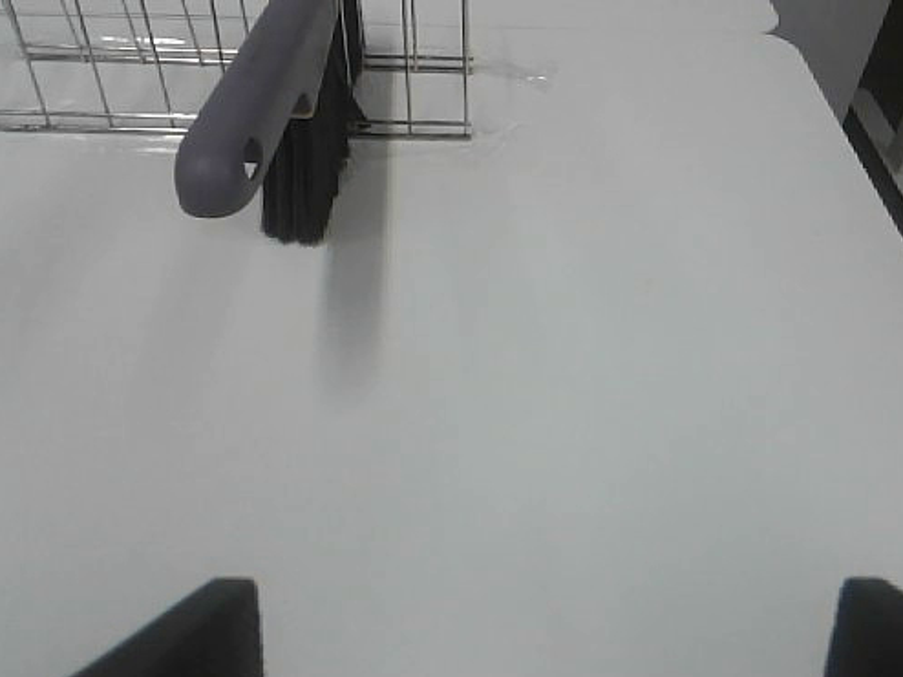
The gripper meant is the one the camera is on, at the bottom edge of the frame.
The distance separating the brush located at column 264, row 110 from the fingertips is 314 millimetres.
